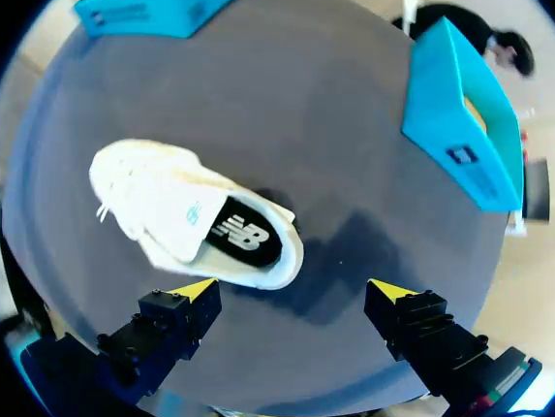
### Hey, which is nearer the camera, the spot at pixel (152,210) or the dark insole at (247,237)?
The spot at pixel (152,210)

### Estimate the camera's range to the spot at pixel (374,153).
28 centimeters

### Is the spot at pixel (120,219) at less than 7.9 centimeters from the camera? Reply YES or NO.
NO

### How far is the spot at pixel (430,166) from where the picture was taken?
30 centimeters

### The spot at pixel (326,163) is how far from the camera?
27 centimeters

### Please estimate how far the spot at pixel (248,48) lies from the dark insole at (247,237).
29 centimeters

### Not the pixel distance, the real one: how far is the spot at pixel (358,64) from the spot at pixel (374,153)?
17 centimeters

